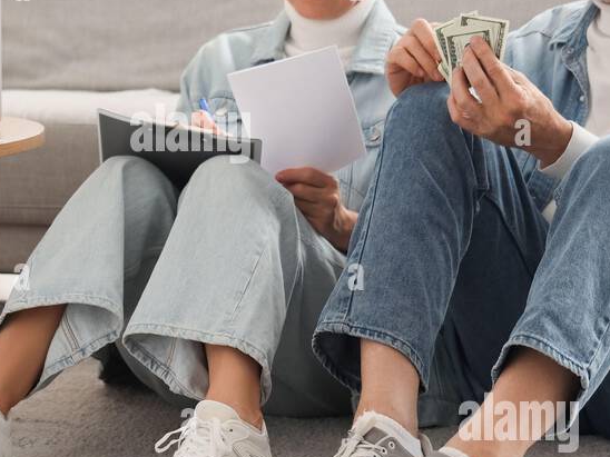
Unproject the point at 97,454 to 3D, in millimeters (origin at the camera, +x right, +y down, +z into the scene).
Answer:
(-270, 294, 2036)

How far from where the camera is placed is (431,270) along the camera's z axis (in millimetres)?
1753

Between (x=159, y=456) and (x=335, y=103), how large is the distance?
20.5 inches

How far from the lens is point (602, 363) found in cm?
165

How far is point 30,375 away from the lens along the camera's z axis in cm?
189

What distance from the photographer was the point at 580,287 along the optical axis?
1.63 meters

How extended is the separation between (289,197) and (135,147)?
212 millimetres

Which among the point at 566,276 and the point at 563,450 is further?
the point at 563,450

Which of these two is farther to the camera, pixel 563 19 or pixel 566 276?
pixel 563 19

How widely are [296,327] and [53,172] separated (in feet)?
2.63

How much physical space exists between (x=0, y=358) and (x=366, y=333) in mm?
460

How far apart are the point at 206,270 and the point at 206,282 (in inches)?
0.6

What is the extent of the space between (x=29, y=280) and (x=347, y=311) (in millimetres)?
407

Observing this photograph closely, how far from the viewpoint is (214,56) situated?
88.7 inches

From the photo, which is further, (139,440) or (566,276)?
(139,440)

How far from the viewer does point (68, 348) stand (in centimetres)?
188

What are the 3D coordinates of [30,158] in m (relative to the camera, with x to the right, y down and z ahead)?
(-0.47, -0.12, 2.67)

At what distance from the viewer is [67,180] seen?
8.75ft

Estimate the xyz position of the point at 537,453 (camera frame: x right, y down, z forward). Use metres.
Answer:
(0.29, 0.29, 2.03)

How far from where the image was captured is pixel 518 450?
1.66 m

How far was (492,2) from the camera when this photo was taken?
2862 mm
